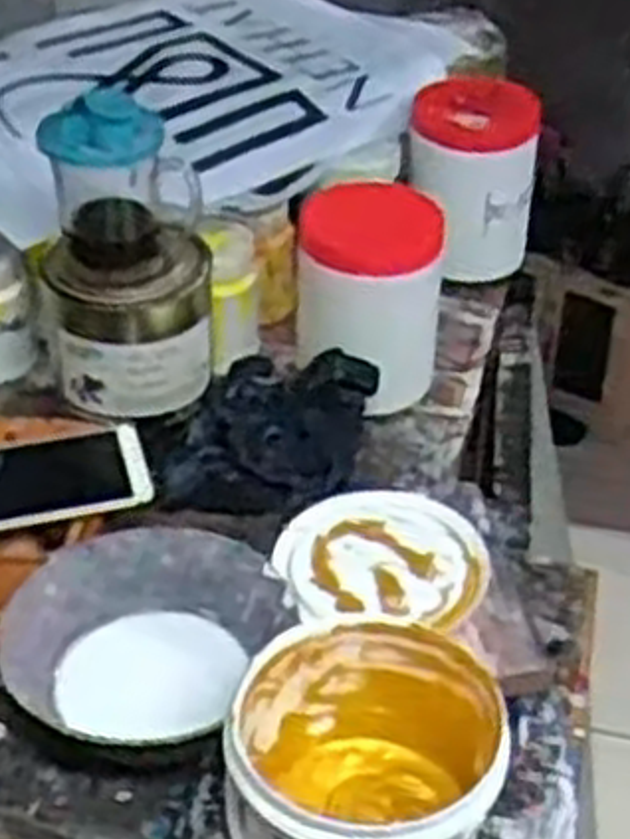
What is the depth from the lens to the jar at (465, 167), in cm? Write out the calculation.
Edges: (480, 74), (457, 283)
Real span parallel to the image plane ≈ 17.4 cm
Span in pixels = √((480 − 457)² + (283 − 74)²) = 210 px
Focal length ≈ 1440 px
Depth = focal length × real span ÷ span in pixels = 1440 × 17.4 ÷ 210 = 119.3 cm
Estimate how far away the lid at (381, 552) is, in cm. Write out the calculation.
Edges: (271, 553), (492, 571)
Real span parallel to the image plane ≈ 13.7 cm
Span in pixels = √((492 − 271)² + (571 − 553)²) = 222 px
Depth = focal length × real span ÷ span in pixels = 1440 × 13.7 ÷ 222 = 88.9 cm
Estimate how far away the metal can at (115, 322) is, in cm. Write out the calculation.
Edges: (125, 198), (125, 420)
Real span parallel to the image plane ≈ 14.9 cm
Span in pixels = 420 − 198 = 222 px
Depth = focal length × real span ÷ span in pixels = 1440 × 14.9 ÷ 222 = 96.6 cm
